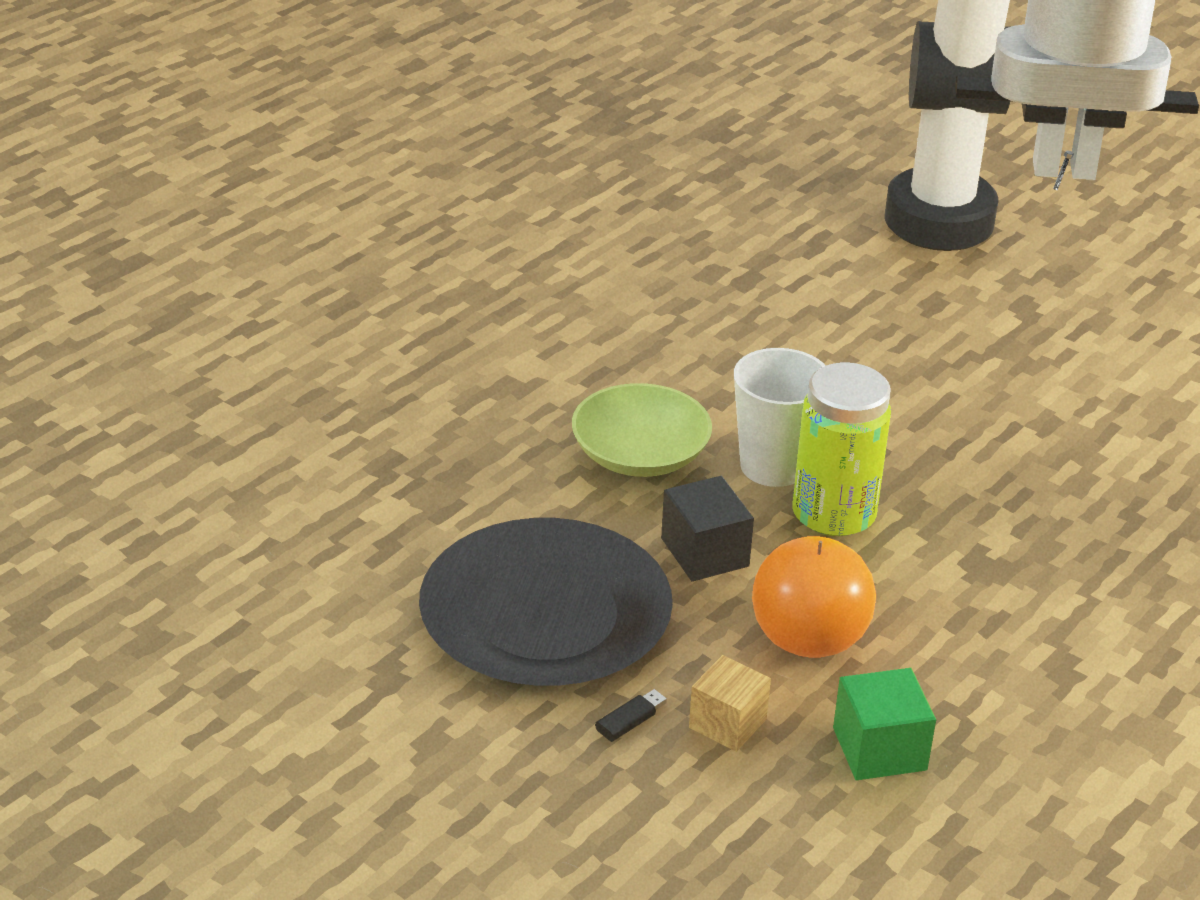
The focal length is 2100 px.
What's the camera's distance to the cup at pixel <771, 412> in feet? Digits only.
5.0
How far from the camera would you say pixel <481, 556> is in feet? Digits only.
4.8
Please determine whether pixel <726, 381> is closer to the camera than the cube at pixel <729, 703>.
no
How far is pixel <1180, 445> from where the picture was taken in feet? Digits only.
5.3
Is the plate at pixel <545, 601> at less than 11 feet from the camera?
yes
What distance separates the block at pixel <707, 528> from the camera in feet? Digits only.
4.7
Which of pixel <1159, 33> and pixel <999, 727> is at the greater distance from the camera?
pixel <1159, 33>
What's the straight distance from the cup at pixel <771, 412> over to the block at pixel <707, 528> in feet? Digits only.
0.4
